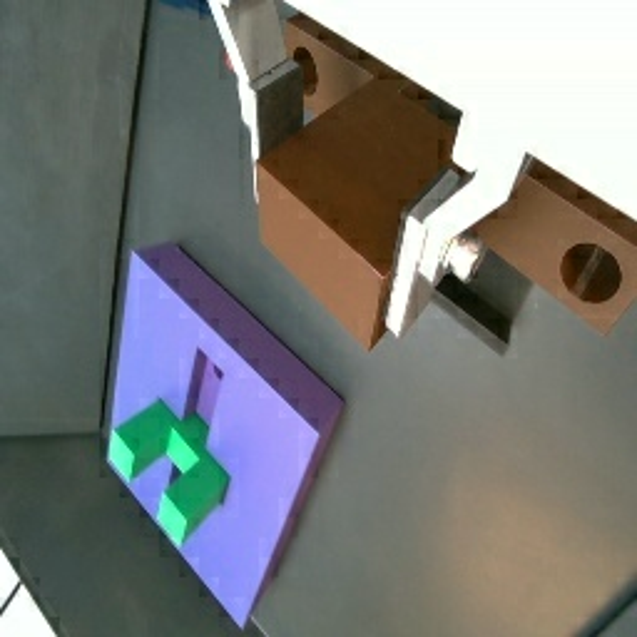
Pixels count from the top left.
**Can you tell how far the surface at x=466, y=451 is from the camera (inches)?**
12.5 inches

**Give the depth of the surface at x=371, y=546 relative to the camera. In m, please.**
0.383 metres

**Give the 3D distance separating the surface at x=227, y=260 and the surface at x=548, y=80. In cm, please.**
36.0 centimetres

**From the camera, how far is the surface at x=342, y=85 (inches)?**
8.1 inches

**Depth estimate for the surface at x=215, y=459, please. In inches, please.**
15.2 inches

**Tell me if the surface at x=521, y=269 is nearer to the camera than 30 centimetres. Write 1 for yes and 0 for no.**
1

